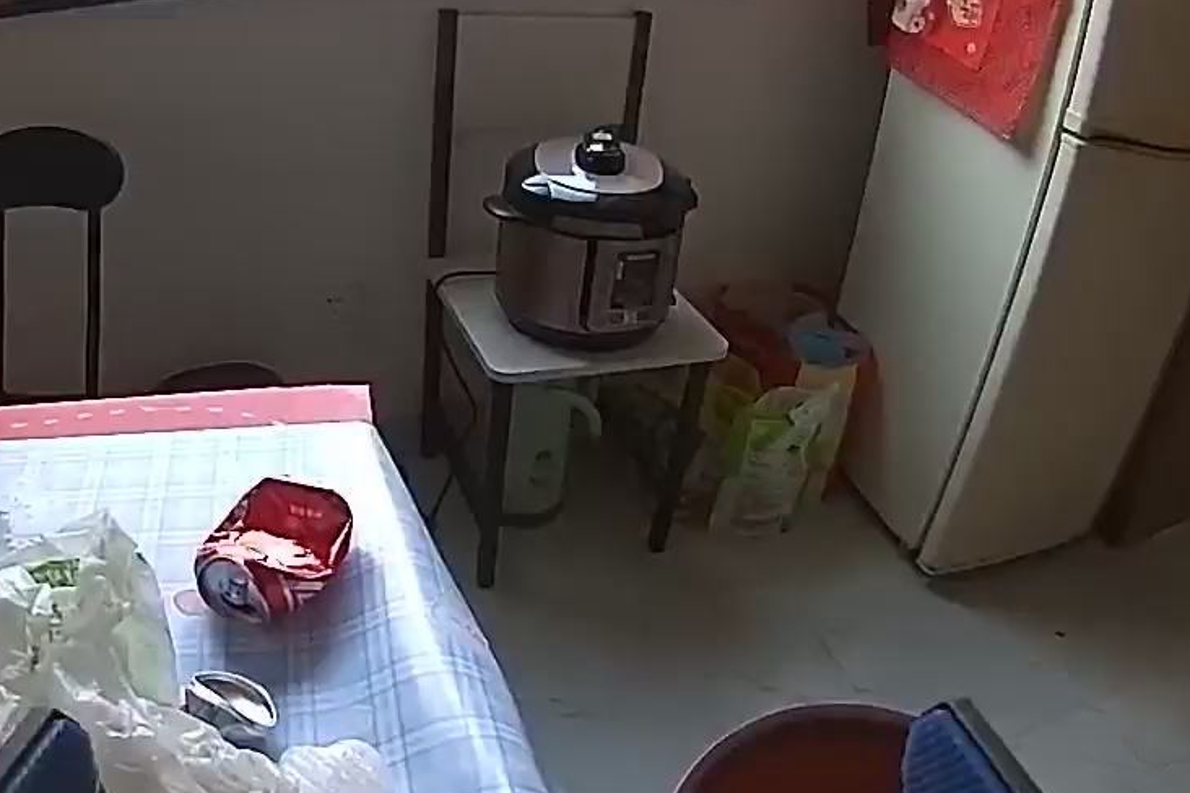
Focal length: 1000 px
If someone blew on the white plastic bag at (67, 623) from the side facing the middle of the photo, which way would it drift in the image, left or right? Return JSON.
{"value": "left"}
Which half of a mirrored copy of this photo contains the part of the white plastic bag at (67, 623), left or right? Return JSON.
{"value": "right"}
